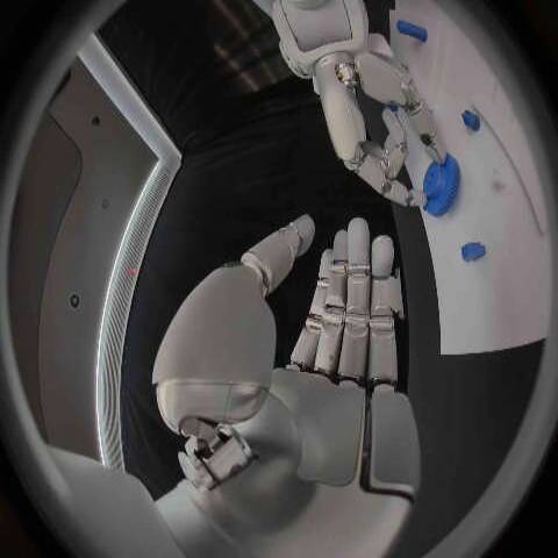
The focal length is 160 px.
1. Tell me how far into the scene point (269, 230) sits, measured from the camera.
Approximately 71.1 cm.
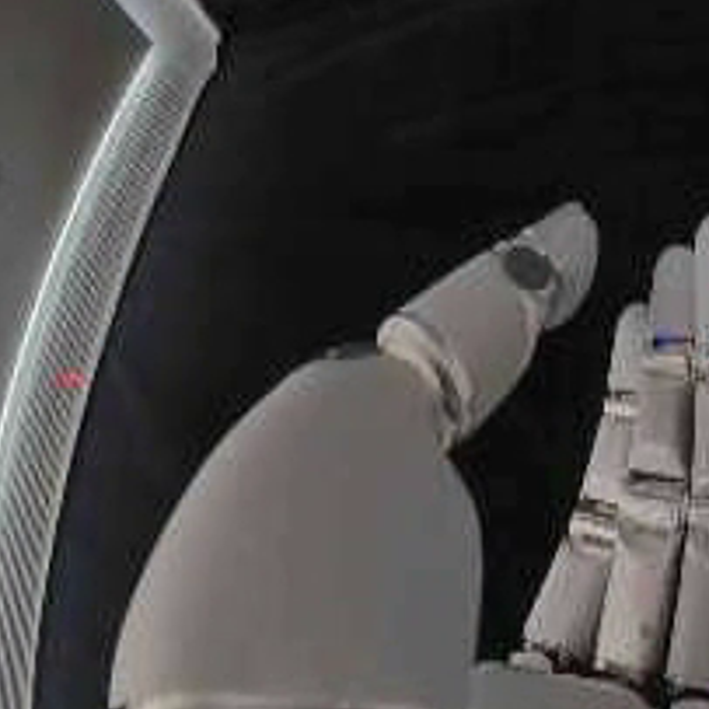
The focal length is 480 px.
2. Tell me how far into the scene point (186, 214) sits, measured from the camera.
Approximately 130.8 cm.
